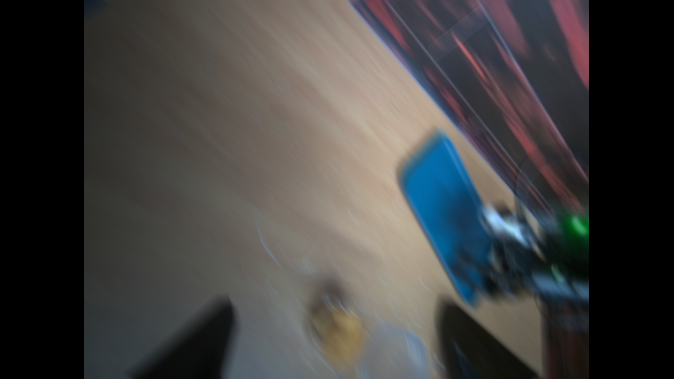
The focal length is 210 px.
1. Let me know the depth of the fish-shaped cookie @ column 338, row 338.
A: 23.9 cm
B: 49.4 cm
A
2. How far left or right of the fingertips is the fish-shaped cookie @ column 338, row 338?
Right 0.6 cm.
